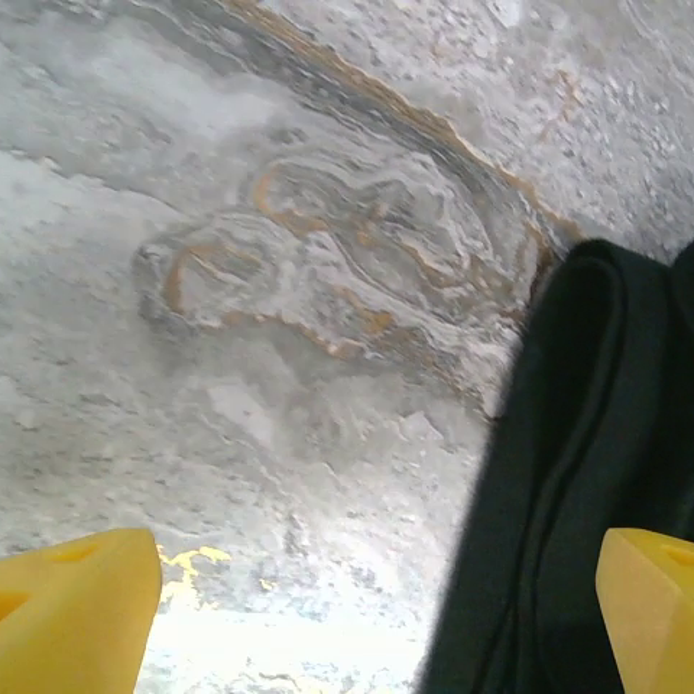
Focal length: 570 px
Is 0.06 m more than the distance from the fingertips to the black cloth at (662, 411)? No.
